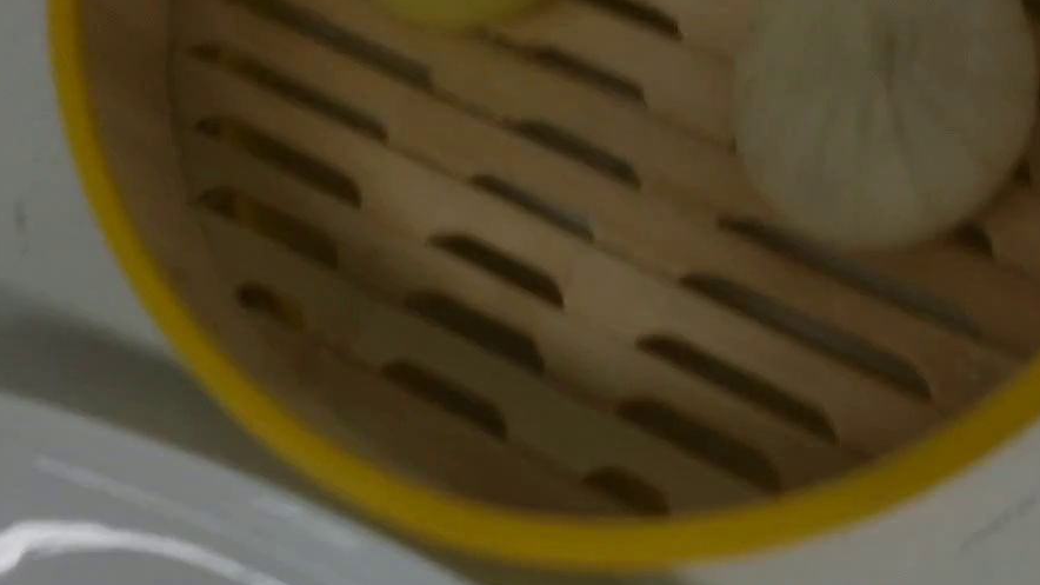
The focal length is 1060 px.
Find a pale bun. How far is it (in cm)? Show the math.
Position in the image: (881, 126)
Edges: (734, 122), (1032, 122)
Apparent span = 1032 − 734 = 298 px
Actual span ≈ 5.6 cm
Depth = focal length × actual span / apparent span = 1060 × 5.6 / 298 = 19.9 cm
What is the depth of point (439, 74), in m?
0.237
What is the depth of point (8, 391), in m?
0.285
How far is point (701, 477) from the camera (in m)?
0.215
